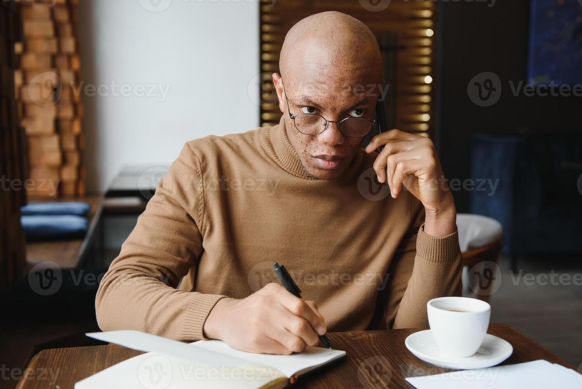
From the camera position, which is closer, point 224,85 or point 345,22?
point 345,22

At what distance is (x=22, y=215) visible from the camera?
2.77 m

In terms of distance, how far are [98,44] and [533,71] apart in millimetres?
3561

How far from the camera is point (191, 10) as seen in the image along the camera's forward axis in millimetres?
4016

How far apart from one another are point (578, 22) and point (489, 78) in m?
0.85

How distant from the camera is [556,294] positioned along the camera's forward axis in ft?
11.7

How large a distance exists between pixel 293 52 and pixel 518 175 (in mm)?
3426

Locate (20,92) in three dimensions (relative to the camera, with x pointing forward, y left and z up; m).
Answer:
(3.62, 1.75, 0.66)

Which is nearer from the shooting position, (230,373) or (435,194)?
(230,373)

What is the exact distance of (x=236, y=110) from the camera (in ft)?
13.7

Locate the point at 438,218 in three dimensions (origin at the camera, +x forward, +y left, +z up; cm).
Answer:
(109, -29, -5)

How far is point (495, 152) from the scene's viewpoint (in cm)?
432

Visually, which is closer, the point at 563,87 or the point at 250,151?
the point at 250,151

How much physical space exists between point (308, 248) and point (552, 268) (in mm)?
3517

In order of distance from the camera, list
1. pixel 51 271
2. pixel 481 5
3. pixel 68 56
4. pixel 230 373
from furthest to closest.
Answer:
pixel 481 5
pixel 68 56
pixel 51 271
pixel 230 373

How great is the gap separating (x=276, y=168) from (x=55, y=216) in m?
1.80

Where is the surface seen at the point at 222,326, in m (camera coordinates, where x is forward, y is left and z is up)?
(0.83, 0.10, -0.20)

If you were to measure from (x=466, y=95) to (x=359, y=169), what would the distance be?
3845 mm

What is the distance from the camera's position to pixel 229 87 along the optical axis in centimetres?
414

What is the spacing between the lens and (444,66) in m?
4.73

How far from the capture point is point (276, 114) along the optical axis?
449cm

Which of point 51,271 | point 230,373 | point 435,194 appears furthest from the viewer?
point 51,271

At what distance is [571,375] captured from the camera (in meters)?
0.73
